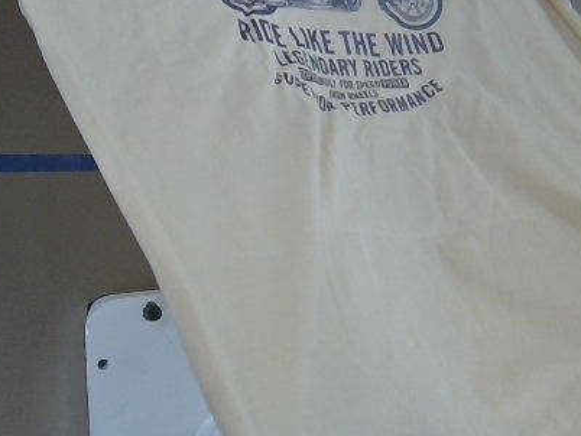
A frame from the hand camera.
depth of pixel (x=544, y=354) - 36.9 centimeters
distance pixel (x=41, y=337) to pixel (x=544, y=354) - 27.6 centimeters
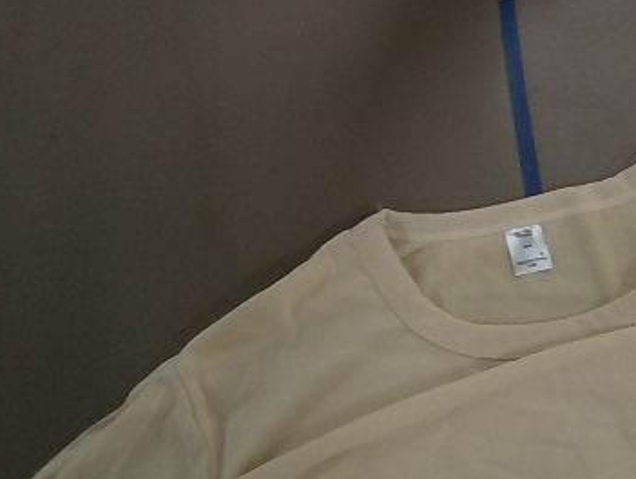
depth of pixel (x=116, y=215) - 48.8 centimeters
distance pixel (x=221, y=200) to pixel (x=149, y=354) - 9.3 centimeters
